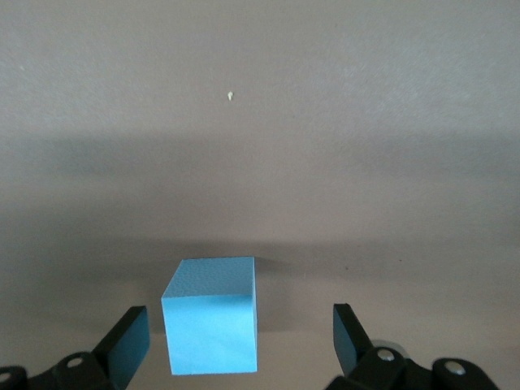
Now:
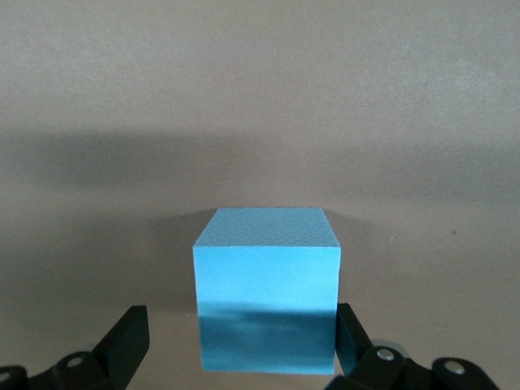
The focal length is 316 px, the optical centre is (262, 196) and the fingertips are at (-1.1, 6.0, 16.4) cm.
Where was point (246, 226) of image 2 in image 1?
[198, 276]
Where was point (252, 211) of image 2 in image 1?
[204, 262]
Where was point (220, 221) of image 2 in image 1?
[181, 273]
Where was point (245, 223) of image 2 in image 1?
[197, 275]
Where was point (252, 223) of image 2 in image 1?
[202, 272]
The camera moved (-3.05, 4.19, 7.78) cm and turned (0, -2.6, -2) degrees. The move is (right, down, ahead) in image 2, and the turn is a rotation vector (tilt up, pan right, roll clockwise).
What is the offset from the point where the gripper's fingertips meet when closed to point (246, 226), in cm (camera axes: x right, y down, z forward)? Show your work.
Match in image 1: (198, 276)
Lens distortion: small
Without the rotation = (198, 276) rotated by (0, 2.6, 2) degrees = (210, 273)
Disparity in y = 273 - 226 = 47 px
Pixels from centre = 273 - 196 = 77 px
Depth = (focal length * move down - pixels from centre * move ahead) / disparity = (316 * 4.19 - 77 * 7.78) / 47 = (1324.04 - 599.06) / 47 = 724.98 / 47 = 15.4 cm
Right of the camera = (x - centre x) * depth / focal length = (246 - 262) * 15.4 / 316 = -0.8 cm
Down from the camera = (y - centre y) * depth / focal length = (226 - 196) * 15.4 / 316 = 1.5 cm
From the fingertips = (right, down, depth) - fingertips = (-0.8, 1.5, 15.4) - (-1.1, 6.0, 16.4) = (0.3, -4.5, -1.0) cm
Between the fingers? no
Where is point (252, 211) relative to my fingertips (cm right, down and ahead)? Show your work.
Match in image 1: (204, 262)
Lens distortion: small
Without the rotation = (204, 262) rotated by (0, 2.6, 2) degrees = (216, 260)
Disparity in y = 260 - 211 = 49 px
Pixels from centre = 260 - 196 = 64 px
Depth = (focal length * move down - pixels from centre * move ahead) / disparity = (316 * 4.19 - 64 * 7.78) / 49 = (1324.04 - 497.92) / 49 = 826.12 / 49 = 16.9 cm
Right of the camera = (x - centre x) * depth / focal length = (252 - 262) * 16.9 / 316 = -0.5 cm
Down from the camera = (y - centre y) * depth / focal length = (211 - 196) * 16.9 / 316 = 0.8 cm
From the fingertips = (right, down, depth) - fingertips = (-0.5, 0.8, 16.9) - (-1.1, 6.0, 16.4) = (0.6, -5.2, 0.5) cm
Between the fingers? no
